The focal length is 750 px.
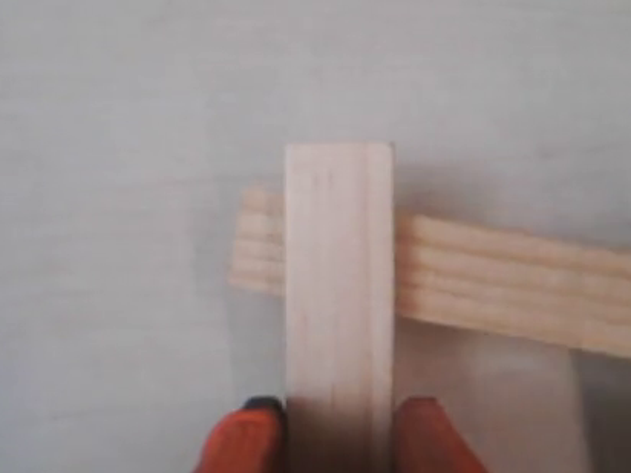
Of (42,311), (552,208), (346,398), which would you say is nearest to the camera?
(346,398)

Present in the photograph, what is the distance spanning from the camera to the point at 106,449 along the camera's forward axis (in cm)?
13.2

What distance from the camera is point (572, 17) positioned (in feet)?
0.559

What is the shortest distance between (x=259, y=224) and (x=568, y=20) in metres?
0.091

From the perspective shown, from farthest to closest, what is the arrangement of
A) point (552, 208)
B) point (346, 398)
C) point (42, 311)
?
point (552, 208) > point (42, 311) > point (346, 398)

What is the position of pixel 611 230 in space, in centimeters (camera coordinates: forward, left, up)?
(16.0, -6.3, 0.1)

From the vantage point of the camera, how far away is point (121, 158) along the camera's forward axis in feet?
0.471

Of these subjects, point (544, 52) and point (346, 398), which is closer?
point (346, 398)

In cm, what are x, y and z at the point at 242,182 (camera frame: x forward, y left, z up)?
(14.7, 1.4, 1.0)

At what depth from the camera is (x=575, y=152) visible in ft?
0.534

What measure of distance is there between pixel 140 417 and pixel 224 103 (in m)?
0.062

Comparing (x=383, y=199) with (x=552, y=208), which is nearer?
(x=383, y=199)

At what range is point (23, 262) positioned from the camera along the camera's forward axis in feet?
0.447

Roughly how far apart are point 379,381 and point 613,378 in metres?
0.066

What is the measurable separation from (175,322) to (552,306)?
67mm

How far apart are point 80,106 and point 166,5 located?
2.7 centimetres

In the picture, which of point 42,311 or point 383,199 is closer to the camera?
point 383,199

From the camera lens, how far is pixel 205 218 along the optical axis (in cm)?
14.4

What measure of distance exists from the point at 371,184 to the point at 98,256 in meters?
0.058

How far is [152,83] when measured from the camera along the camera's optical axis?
148mm

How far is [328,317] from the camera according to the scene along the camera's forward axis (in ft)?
0.353

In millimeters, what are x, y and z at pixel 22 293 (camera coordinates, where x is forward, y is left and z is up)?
(135, 52, -10)

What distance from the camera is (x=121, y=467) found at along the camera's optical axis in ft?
0.432
